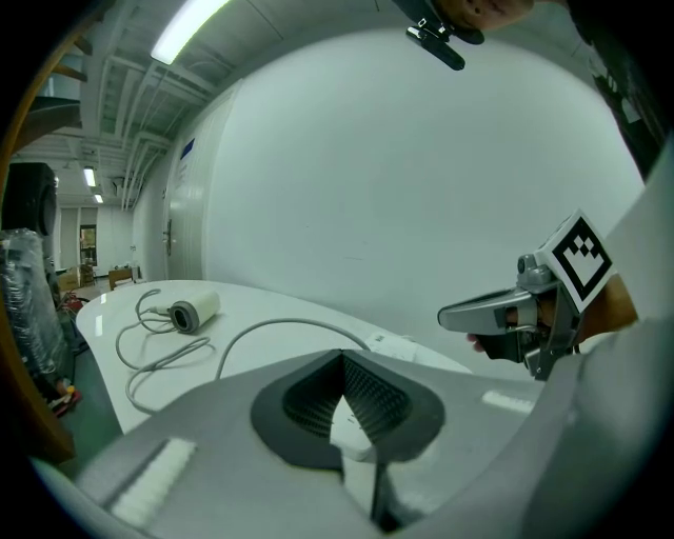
Input: Distance from camera: which is greater, pixel (282, 198) or the hair dryer seen at (194, 311)? Answer in a sentence.
Output: Of pixel (282, 198) and the hair dryer seen at (194, 311), the one farther from the camera is pixel (282, 198).
Input: Which of these is closer to the viewer: pixel (295, 290) or pixel (212, 182)? Answer in a sentence.
Output: Out of pixel (295, 290) and pixel (212, 182), closest to the camera is pixel (295, 290).
Input: Which is nearer to the camera, would you say: pixel (375, 244) or pixel (301, 279)? Answer in a sentence.
Output: Of pixel (375, 244) and pixel (301, 279), the one in front from the camera's view is pixel (375, 244).
Input: How far is it from pixel (261, 307) over to pixel (375, 244)? Answer in a sentence.
Output: Going straight from pixel (261, 307) to pixel (375, 244) covers 373 mm.
Input: In this picture, how far from the camera is pixel (329, 277)? Answer in a sentence.
Output: Relative to the camera, pixel (329, 277) sits at a depth of 492 mm.
Input: Tell me the distance from the viewpoint to pixel (261, 307). Answer in a sentence.
Output: Relative to the camera, pixel (261, 307) sits at a depth of 428 mm.
Input: how far apart pixel (295, 290) and the hair dryer seen at (194, 311)
Answer in a sentence.
Output: The distance from pixel (295, 290) to the hair dryer seen at (194, 311) is 326 mm.
